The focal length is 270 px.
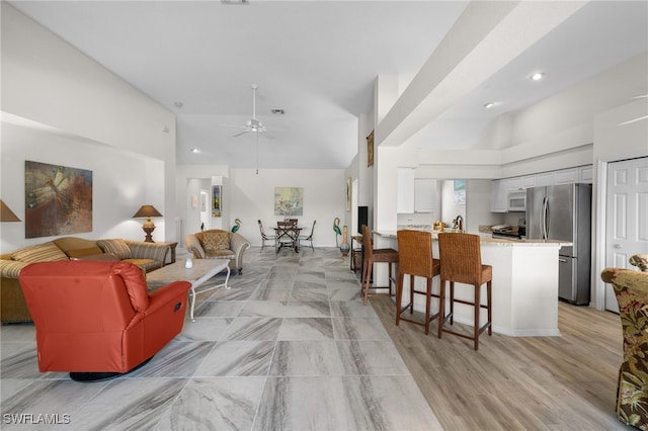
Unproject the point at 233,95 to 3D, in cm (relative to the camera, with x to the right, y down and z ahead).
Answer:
(-164, -217, 489)

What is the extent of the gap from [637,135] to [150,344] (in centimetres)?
542

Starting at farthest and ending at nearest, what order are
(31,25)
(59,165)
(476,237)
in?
(59,165) > (31,25) > (476,237)

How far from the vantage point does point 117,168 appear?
5.01 m

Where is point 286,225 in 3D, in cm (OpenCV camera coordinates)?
(-123, 31, 873)

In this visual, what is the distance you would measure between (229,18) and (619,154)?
4769 millimetres

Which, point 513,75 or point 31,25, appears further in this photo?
point 513,75

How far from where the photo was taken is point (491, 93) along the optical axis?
4.68 m

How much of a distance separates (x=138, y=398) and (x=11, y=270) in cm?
231

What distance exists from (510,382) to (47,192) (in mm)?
5770

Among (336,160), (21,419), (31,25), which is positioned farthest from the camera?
(336,160)

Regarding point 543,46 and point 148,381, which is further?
point 543,46

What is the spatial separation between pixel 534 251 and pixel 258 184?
8.07 metres

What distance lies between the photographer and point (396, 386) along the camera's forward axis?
199 cm

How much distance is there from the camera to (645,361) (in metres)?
1.55

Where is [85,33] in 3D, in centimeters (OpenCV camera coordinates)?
(-284, -217, 322)

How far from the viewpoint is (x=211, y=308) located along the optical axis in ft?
11.6

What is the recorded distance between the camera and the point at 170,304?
7.79 feet

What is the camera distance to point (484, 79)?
86.8 inches

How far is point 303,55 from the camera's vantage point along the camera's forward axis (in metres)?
3.53

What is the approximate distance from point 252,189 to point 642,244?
8.86m

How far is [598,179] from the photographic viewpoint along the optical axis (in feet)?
11.4

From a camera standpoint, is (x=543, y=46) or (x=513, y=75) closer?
(x=543, y=46)
